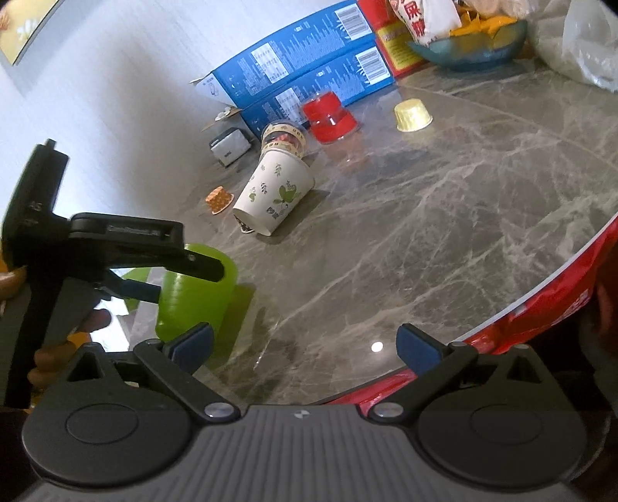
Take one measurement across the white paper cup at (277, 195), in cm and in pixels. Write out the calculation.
True size ≈ 5.9 cm
Edges: (251, 177), (294, 206)
Size in the image = √((294 − 251)² + (206 − 177)²) = 52 px
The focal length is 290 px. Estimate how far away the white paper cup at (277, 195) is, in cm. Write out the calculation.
Depth = focal length × true size / size in the image = 290 × 5.9 / 52 = 32.9 cm
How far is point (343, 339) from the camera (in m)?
0.189
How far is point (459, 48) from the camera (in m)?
0.318
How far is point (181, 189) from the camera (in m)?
0.853
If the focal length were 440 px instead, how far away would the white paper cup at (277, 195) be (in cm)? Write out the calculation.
Depth = focal length × true size / size in the image = 440 × 5.9 / 52 = 49.9 cm
